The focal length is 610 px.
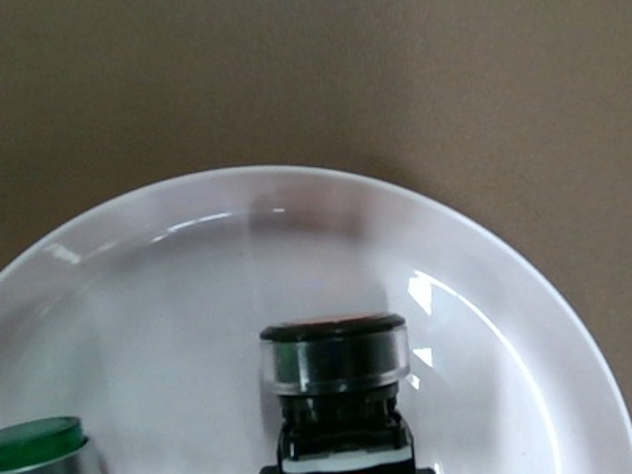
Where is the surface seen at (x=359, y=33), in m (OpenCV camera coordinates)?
(0.012, -0.053, 0.164)

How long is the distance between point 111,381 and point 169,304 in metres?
0.02

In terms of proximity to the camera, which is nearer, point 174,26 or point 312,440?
point 312,440

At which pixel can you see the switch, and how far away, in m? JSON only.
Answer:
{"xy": [342, 372], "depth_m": 0.125}

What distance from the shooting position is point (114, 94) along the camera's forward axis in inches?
6.49

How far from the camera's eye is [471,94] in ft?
0.53

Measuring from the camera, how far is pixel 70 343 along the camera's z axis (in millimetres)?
154

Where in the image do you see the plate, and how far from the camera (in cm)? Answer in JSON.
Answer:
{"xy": [530, 372], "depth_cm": 15.4}

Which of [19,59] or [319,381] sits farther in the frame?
[19,59]

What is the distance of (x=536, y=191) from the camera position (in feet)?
0.53

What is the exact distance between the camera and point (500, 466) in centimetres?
15.5

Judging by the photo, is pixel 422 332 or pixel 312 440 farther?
pixel 422 332

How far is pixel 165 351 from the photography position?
15.6 centimetres

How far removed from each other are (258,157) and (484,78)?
0.209 feet

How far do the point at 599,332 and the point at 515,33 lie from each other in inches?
3.35

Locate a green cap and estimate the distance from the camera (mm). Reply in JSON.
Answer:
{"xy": [27, 444], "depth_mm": 133}

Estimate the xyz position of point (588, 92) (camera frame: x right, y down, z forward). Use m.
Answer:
(0.074, -0.040, 0.162)

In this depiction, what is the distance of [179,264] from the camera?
15.4 centimetres

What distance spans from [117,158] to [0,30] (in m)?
0.04

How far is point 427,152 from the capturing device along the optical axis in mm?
163
